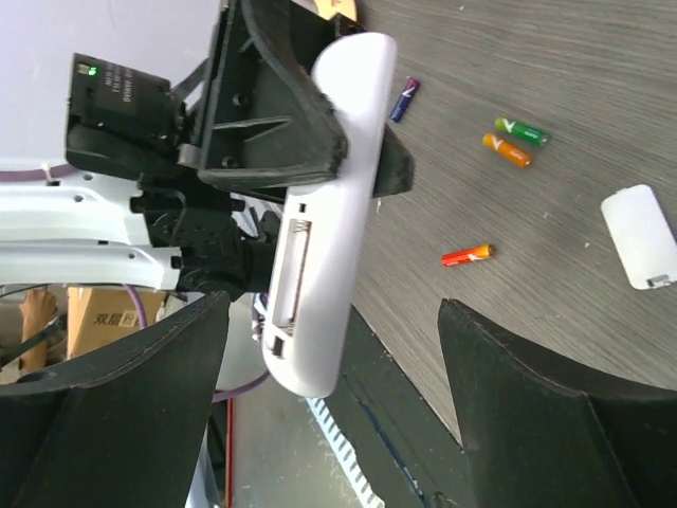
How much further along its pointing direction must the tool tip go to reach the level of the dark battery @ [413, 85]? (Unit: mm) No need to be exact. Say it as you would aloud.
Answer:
Two hundred ninety-two millimetres
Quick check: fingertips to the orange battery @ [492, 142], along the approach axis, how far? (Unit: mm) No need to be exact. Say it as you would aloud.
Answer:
One hundred eighty-seven millimetres
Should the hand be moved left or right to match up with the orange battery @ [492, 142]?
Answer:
Right
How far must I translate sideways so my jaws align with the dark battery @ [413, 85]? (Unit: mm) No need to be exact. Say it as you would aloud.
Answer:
Right by seventy-one millimetres
